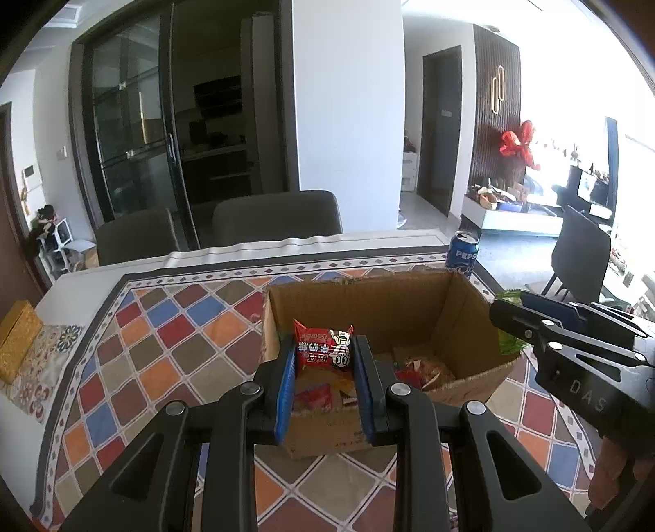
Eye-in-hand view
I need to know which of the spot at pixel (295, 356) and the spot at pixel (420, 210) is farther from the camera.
the spot at pixel (420, 210)
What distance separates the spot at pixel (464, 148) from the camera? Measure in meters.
2.06 meters
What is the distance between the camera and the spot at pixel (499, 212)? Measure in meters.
1.90 meters
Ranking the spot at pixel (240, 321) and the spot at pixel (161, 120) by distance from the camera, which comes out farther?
the spot at pixel (161, 120)
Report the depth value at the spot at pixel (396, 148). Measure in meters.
1.25 meters
